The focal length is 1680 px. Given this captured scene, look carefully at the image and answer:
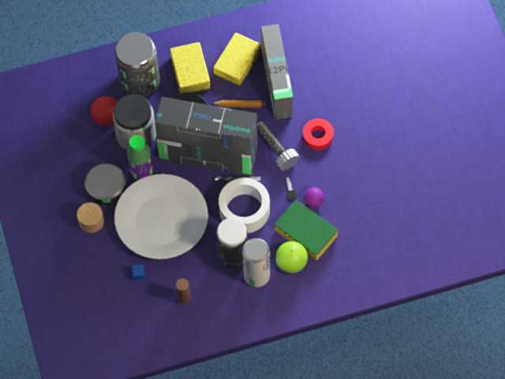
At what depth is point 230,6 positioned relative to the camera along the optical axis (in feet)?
15.68

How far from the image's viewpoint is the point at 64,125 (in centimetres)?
360.8

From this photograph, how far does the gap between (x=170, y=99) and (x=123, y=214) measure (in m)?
0.26

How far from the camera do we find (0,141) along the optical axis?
141.47 inches

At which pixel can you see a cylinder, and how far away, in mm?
(183,291), 3361 mm

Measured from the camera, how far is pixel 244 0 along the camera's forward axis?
4.79 m

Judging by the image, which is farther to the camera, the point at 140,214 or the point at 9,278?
the point at 9,278

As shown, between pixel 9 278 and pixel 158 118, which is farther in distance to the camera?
pixel 9 278

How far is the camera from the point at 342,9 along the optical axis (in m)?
3.73

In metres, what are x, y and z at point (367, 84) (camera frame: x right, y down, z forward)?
(0.249, -0.227, 3.641)

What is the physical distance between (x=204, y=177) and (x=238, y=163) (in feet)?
0.29

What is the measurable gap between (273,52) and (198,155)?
0.913ft

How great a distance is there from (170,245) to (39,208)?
0.29m

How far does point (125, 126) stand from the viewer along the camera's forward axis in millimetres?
3481

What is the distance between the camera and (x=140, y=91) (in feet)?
11.82

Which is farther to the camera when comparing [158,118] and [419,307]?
[419,307]

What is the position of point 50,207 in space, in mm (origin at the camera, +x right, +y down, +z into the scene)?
(-425, 37, 3524)

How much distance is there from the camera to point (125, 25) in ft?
15.61
